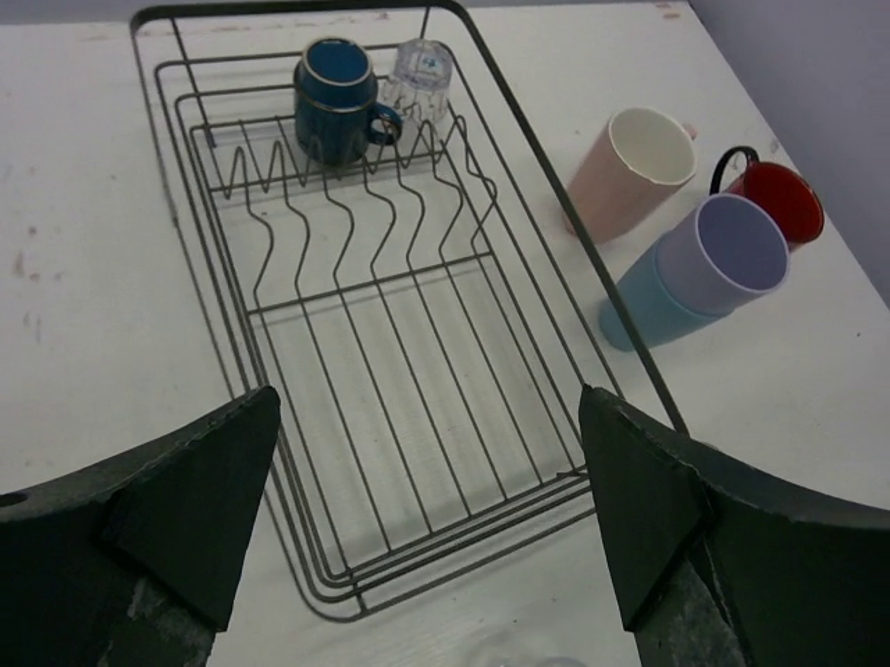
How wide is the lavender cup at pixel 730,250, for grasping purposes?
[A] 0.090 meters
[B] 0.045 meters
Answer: [A]
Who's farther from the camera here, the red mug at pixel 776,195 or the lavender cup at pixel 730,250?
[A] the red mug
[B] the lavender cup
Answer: [A]
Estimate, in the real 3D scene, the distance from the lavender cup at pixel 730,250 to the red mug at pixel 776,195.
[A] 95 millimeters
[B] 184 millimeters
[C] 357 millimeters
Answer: [B]
